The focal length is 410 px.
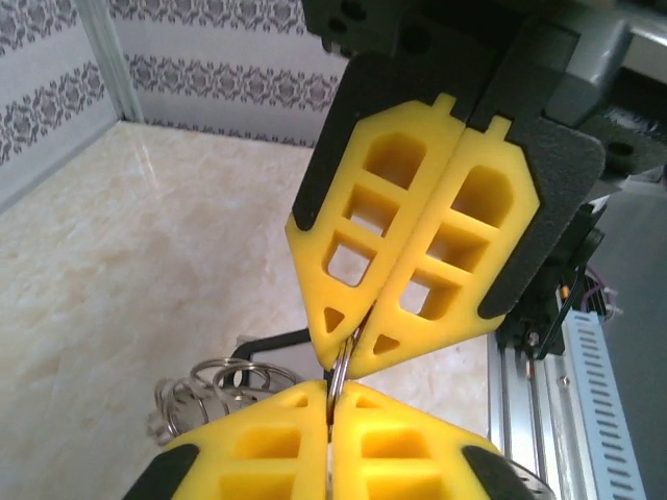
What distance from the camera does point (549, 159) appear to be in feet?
0.26

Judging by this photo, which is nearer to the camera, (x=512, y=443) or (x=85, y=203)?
(x=512, y=443)

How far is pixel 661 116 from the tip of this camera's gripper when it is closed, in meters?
0.10

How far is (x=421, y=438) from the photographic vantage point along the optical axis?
6.9cm

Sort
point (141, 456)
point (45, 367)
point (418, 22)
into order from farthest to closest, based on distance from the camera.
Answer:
point (45, 367) → point (141, 456) → point (418, 22)

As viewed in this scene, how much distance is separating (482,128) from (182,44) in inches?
32.14

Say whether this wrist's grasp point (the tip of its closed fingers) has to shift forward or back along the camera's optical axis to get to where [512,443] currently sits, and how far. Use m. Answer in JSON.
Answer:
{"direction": "forward", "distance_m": 0.286}

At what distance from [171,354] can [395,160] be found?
16.41 inches

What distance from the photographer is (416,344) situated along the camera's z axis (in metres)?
0.09

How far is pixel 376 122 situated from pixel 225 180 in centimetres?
62.4

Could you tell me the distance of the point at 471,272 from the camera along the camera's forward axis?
3.42 inches

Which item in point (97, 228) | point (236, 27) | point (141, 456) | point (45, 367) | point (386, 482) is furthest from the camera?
point (236, 27)

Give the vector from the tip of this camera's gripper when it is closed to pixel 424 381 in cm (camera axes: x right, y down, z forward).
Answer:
(10.1, 9.9, 33.0)

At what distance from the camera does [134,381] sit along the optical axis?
16.57 inches

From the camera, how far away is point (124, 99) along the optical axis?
84.5 cm

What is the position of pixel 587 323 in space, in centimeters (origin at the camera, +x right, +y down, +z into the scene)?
(30.7, 8.3, 47.8)

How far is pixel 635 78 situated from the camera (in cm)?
9.0

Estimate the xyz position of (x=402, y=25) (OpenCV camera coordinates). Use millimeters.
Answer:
(15, -46, 82)

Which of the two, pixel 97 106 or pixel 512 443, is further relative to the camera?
pixel 97 106

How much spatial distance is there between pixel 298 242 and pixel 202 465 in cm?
4.8

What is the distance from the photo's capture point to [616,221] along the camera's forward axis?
1.990 ft

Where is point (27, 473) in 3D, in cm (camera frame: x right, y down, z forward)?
(-26.4, 19.4, 35.8)

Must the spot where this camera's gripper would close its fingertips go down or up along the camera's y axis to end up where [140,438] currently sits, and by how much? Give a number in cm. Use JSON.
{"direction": "down", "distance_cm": 13.9}

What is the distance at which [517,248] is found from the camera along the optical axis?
0.08 m

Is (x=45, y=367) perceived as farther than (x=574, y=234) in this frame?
Yes

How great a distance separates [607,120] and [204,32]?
777 millimetres

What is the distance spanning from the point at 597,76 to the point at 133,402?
0.45m
